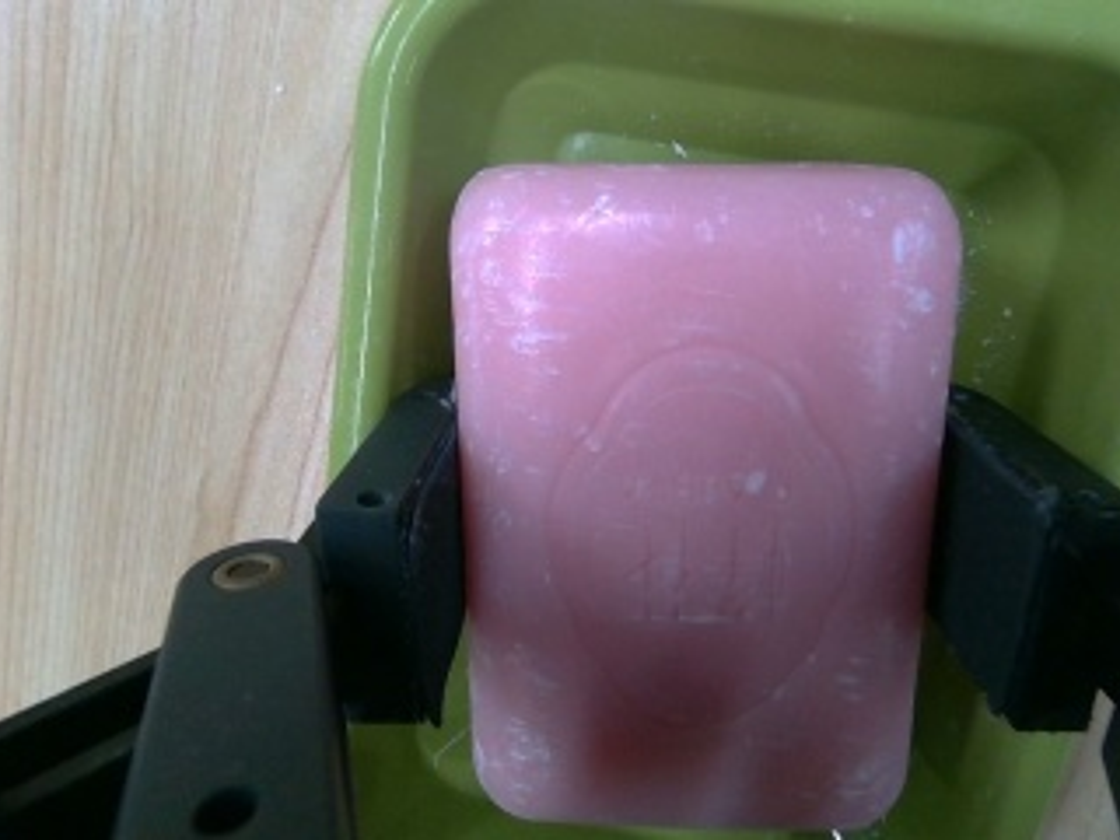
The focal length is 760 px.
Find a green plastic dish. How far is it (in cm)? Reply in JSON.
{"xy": [1065, 103], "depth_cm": 8.2}
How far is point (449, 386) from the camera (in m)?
0.096
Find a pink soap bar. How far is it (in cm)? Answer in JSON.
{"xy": [705, 306], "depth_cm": 7.6}
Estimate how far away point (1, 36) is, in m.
0.122
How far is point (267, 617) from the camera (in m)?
0.064
